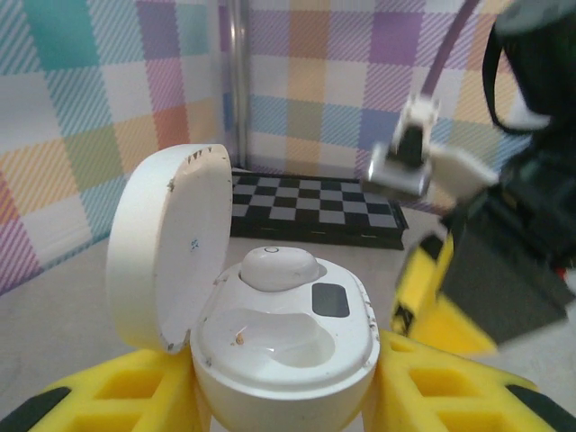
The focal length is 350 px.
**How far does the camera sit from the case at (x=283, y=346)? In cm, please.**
6.7 centimetres

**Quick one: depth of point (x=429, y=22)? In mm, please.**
619 millimetres

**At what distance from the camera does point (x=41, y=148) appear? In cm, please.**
48.1 centimetres

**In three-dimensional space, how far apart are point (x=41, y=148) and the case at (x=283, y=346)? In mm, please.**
544 millimetres

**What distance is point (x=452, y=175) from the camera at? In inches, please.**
8.4 inches

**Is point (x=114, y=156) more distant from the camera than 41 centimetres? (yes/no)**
yes

